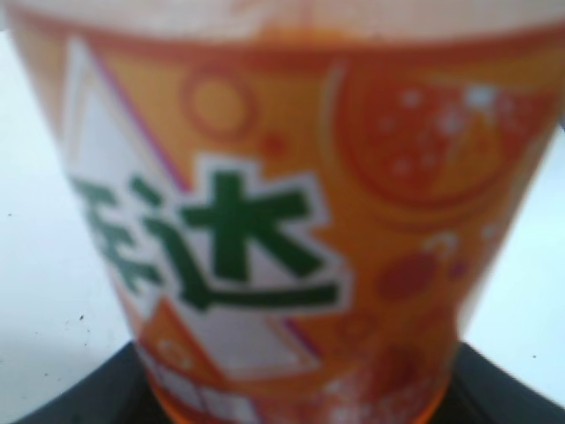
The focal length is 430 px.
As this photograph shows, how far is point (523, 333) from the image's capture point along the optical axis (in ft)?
0.624

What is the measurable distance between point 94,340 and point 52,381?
0.021 m

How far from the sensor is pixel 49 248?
0.221 meters

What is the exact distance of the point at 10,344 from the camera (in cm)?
18.0

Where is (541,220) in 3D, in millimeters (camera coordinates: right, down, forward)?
(143, 13, 242)

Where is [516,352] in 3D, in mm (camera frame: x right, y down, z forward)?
(98, 65, 184)

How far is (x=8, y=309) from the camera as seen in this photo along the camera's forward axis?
0.192m

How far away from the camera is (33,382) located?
16.9 centimetres

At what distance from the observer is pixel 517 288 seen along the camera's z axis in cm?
20.8

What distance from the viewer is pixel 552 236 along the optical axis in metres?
0.233

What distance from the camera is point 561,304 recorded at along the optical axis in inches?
7.92

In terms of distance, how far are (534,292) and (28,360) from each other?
22.3cm

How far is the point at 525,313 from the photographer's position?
7.79 inches

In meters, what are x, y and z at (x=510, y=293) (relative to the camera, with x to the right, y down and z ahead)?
(0.107, 0.045, 0.206)
